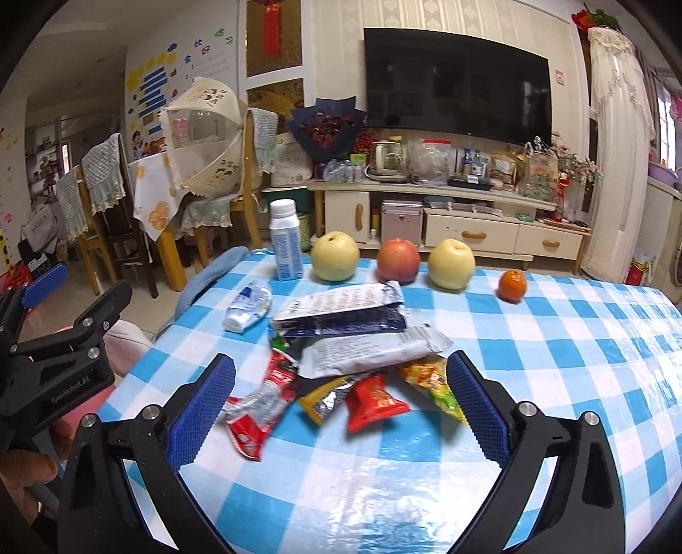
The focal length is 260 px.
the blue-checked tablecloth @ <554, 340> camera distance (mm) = 278
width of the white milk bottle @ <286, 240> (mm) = 48
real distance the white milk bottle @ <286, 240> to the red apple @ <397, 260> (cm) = 18.0
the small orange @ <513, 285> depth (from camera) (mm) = 353
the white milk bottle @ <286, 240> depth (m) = 0.415
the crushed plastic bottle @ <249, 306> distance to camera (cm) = 35.3
